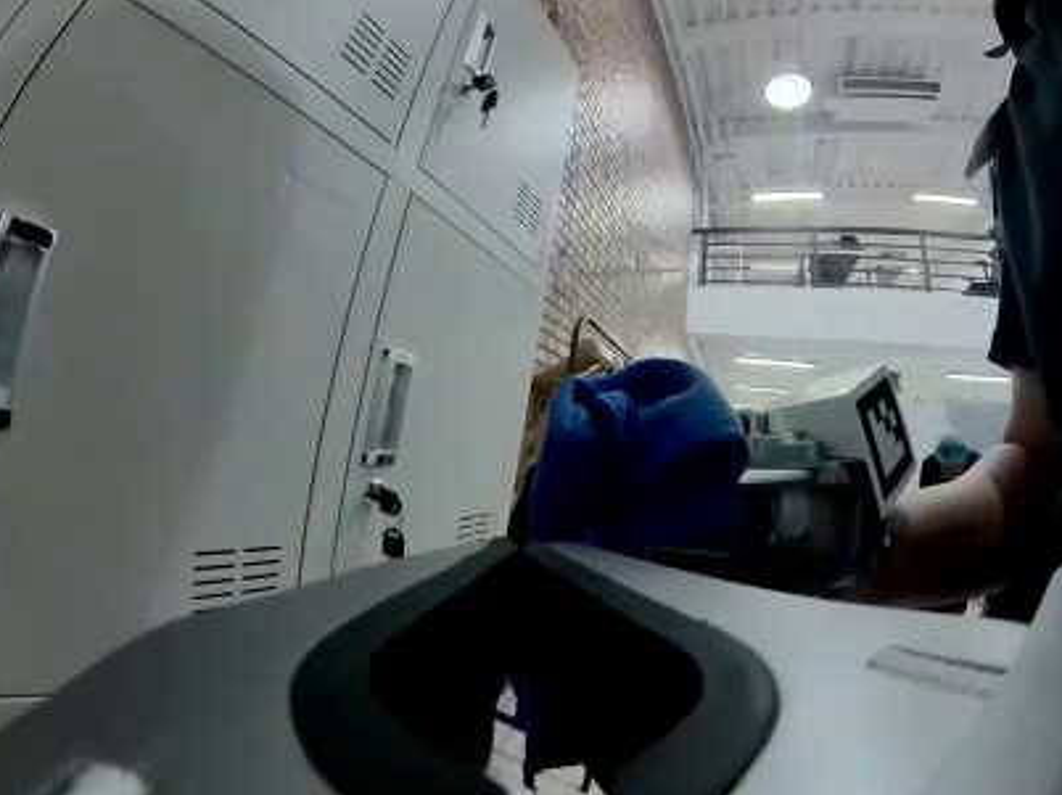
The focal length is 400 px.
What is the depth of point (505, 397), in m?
0.520
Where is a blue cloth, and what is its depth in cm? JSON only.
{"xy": [643, 447], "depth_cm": 11.9}
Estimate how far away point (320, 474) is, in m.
0.291
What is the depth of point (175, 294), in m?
0.195
